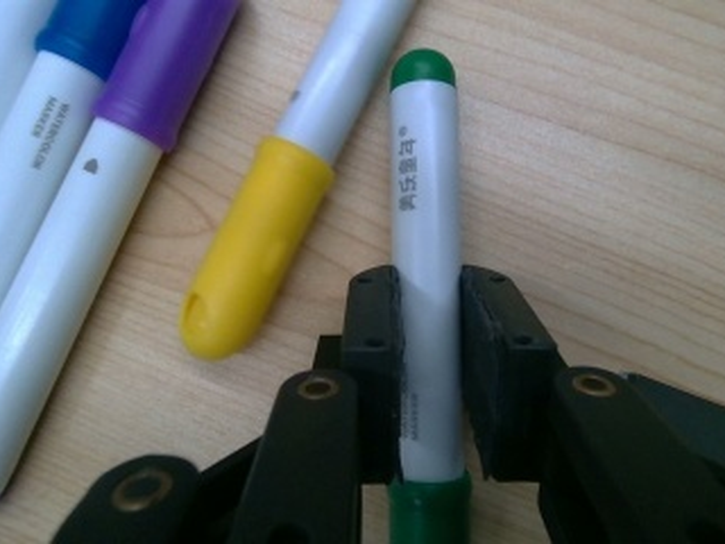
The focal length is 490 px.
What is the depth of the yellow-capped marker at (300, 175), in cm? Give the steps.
Physical span ≈ 1.7 cm
Opposite edges: (256, 154), (329, 190)
Span in pixels = √((329 − 256)² + (190 − 154)²) = 81 px
Depth = focal length × physical span ÷ span in pixels = 490 × 1.7 ÷ 81 = 10.3 cm
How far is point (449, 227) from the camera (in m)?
0.087
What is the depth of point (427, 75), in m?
0.089
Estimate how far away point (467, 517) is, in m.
0.084
